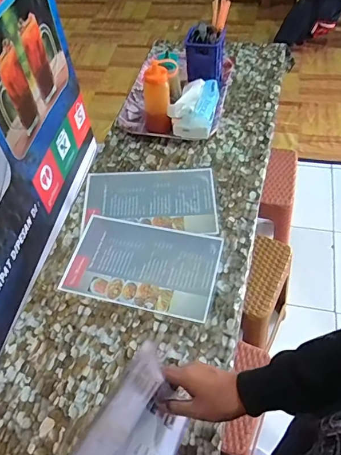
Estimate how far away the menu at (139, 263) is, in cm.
91.2
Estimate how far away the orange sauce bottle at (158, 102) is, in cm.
109.4
